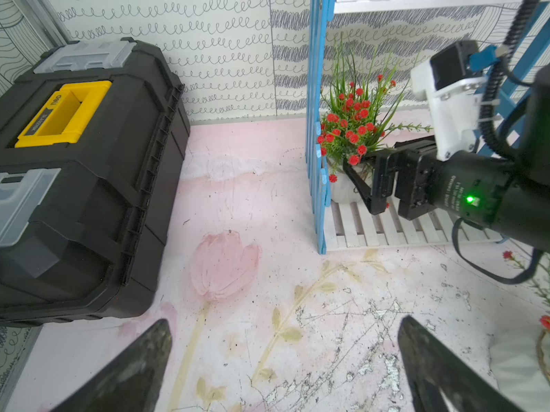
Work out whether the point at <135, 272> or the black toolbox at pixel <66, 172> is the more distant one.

The point at <135, 272>

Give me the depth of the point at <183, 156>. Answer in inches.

About 19.0 in

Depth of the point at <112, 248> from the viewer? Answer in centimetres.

About 25.4 cm

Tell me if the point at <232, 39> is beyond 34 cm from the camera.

Yes

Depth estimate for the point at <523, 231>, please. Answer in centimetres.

About 16.1 cm

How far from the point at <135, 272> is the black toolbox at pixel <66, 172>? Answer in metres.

About 0.124 m

